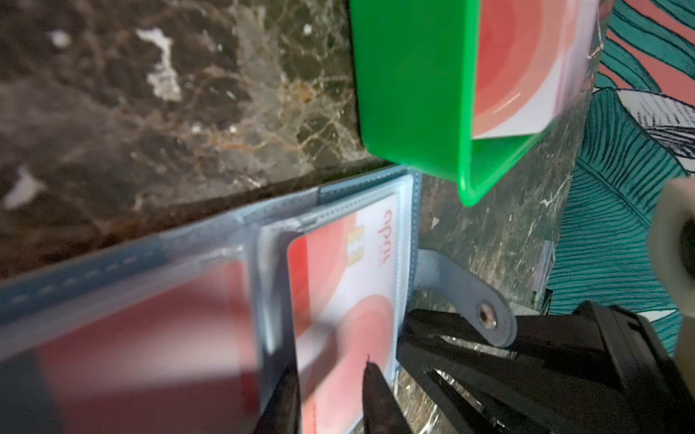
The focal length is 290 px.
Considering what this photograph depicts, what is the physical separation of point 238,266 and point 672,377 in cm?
15.3

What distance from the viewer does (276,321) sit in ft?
0.271

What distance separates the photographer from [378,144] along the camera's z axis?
94 millimetres

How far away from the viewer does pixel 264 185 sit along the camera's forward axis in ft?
0.251

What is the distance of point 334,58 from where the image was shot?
8.5cm

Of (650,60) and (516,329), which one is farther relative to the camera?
(650,60)

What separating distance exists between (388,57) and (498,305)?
0.091 m

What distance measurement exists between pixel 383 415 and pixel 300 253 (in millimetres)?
43

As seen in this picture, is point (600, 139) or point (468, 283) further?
point (600, 139)

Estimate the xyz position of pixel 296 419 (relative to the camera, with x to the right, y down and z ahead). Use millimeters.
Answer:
(-15, 53, 81)

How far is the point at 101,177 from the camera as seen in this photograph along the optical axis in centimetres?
5.1

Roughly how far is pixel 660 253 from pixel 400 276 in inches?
3.11

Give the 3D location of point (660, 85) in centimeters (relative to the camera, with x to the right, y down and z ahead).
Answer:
(46.2, -18.3, 46.3)

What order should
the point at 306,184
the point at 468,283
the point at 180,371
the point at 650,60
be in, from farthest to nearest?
the point at 650,60 > the point at 468,283 > the point at 306,184 > the point at 180,371

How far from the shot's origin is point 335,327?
3.92 inches

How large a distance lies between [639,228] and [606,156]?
12.0 centimetres

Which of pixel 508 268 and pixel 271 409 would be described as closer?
pixel 271 409

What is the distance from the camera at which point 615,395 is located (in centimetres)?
9.9

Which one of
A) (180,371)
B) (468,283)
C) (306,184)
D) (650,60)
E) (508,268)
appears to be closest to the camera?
(180,371)

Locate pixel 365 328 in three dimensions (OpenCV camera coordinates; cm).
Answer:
(0.7, 4.0, 11.3)

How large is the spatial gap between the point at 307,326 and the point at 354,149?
0.185 ft

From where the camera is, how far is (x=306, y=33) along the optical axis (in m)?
0.077

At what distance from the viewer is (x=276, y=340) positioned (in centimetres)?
8.4
